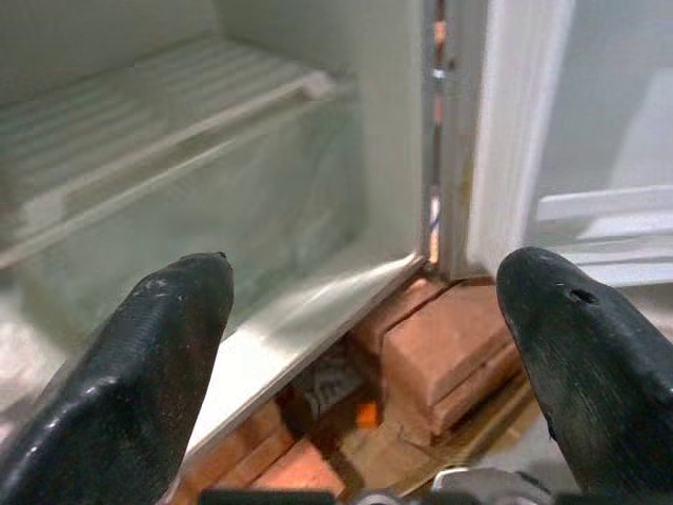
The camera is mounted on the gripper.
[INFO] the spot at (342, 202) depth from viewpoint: 56 cm.
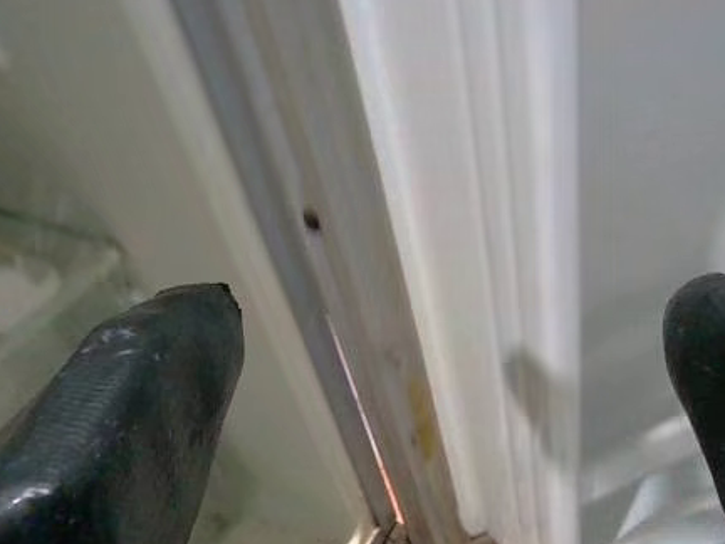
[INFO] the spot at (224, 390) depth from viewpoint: 10 cm.
